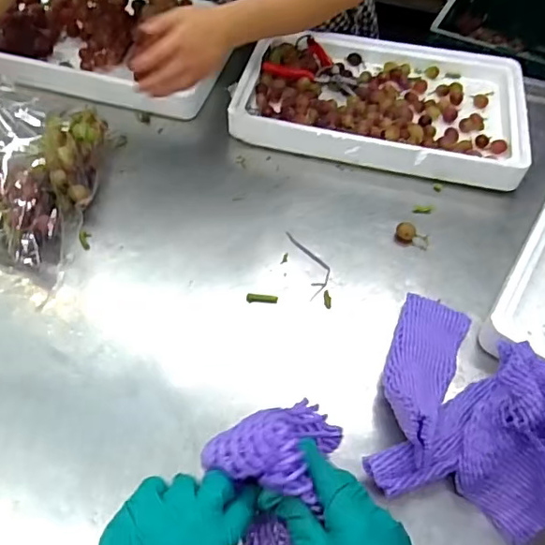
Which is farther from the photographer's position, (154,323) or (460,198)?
(460,198)

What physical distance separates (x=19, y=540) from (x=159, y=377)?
0.682 feet

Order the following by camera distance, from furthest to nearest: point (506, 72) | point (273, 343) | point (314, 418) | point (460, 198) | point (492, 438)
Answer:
point (506, 72) > point (460, 198) > point (273, 343) > point (492, 438) > point (314, 418)

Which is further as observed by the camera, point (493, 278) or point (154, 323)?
point (493, 278)

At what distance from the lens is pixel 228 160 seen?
890mm

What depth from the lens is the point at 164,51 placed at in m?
0.689

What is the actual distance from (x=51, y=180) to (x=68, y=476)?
0.385 meters

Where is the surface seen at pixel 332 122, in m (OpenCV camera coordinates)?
(0.100, -0.248, 0.880)

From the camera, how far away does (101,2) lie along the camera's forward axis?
100.7 cm

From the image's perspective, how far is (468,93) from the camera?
40.98 inches

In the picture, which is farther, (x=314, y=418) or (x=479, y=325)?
(x=479, y=325)

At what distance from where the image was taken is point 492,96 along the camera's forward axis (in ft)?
3.391

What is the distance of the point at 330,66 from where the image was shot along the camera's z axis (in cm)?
101.4

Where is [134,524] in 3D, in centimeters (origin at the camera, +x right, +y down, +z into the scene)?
(-8.2, 14.9, 31.5)

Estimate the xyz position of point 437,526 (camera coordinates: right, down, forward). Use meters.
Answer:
(0.170, 0.261, 0.547)

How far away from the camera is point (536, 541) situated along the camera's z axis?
1.787ft

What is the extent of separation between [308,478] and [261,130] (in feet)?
2.180

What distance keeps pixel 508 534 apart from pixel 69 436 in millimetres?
467

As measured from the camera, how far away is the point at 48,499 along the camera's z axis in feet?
1.779

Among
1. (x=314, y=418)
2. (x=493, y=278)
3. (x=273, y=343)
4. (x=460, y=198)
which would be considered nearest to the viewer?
(x=314, y=418)

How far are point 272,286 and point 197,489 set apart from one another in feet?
1.336

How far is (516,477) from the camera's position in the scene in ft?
1.770

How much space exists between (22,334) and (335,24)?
83.8 centimetres
